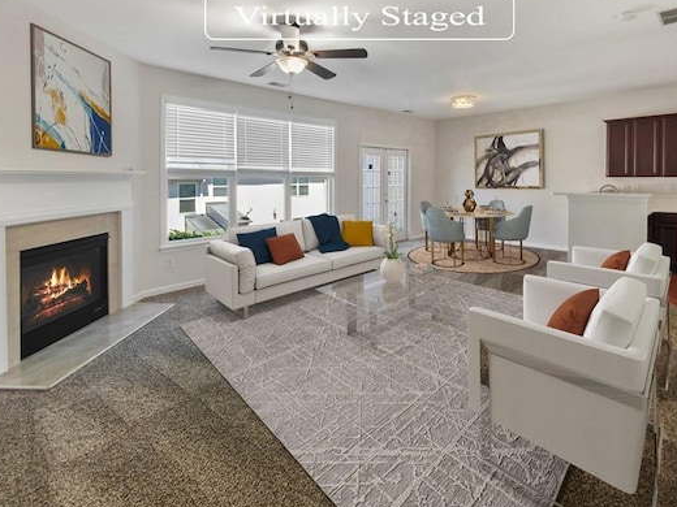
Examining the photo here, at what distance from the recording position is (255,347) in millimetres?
3444

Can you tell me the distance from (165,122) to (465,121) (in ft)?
20.1

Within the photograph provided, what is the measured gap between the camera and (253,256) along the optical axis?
430 centimetres

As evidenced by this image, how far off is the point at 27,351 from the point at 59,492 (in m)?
1.98

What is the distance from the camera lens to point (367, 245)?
5757mm

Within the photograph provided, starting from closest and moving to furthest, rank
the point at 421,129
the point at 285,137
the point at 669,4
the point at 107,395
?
the point at 107,395 → the point at 669,4 → the point at 285,137 → the point at 421,129

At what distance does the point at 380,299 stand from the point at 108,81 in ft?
11.8

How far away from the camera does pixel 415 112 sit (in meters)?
8.33

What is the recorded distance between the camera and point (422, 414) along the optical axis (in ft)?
7.79

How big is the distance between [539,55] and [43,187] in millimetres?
5069

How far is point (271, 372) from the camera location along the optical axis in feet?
9.80

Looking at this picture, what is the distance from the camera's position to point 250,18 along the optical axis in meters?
3.66

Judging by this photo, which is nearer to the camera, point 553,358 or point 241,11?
point 553,358

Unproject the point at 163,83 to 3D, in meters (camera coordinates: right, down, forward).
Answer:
(-2.11, -2.05, 5.19)

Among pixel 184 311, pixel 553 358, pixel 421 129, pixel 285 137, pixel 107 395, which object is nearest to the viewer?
pixel 553 358

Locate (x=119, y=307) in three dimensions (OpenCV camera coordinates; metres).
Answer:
(-2.41, 0.60, 4.63)

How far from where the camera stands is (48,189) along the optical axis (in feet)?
11.8

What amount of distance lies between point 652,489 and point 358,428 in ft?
4.60

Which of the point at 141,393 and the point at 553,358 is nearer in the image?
the point at 553,358

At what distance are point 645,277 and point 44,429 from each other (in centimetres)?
373

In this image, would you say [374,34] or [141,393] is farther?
[374,34]

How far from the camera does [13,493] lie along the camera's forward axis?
186 centimetres

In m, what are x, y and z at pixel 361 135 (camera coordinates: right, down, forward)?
(0.45, -2.20, 7.84)
